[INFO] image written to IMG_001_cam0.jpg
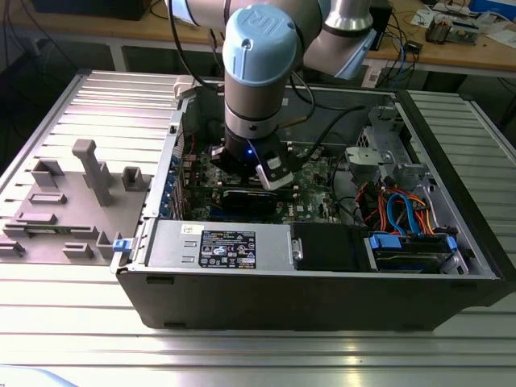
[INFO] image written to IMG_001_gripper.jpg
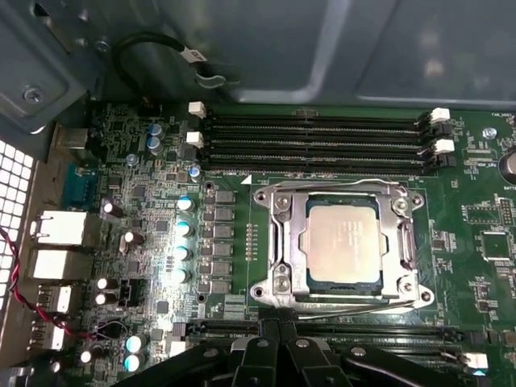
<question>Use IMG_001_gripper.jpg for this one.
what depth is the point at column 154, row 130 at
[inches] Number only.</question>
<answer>7.7</answer>
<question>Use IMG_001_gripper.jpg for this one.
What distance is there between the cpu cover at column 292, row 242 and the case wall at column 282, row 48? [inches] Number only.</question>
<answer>4.1</answer>
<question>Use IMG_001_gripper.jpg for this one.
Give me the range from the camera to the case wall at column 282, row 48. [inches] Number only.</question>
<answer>6.6</answer>
